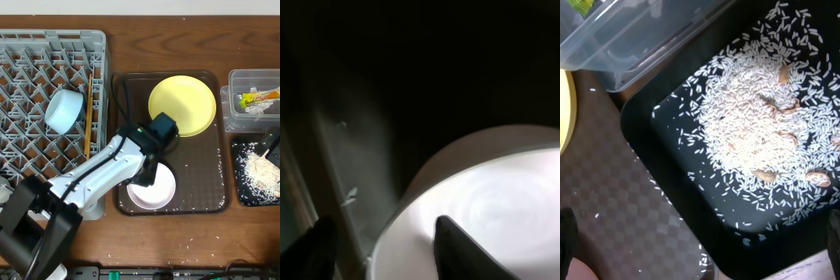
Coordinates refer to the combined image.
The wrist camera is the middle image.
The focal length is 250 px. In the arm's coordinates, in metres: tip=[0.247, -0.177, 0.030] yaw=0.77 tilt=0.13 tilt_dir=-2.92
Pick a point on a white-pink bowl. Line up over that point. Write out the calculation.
White-pink bowl: pixel (520, 203)
Going straight down, the gripper lands at: (389, 179)
Gap right in the picture ≈ 0.065 m
Gap up in the picture ≈ -0.006 m
Picture right, in the arm's axes = (cos(yaw), sin(yaw)) = (cos(0.77), sin(0.77)) = (0.718, 0.696)
Picture up, in the arm's axes = (-sin(yaw), cos(yaw)) = (-0.696, 0.718)
Move = gap right × picture right + gap up × picture up = 0.065 × (0.718, 0.696) + (-0.006) × (-0.696, 0.718) = (0.051, 0.041) m
Target = tip + move = (0.247, -0.177) + (0.051, 0.041) = (0.298, -0.136) m
Distance to move = √(0.051² + 0.041²) = 0.065 m
Lined up to begin with (within 0.02 m)? 0.065 ≥ 0.02, so no
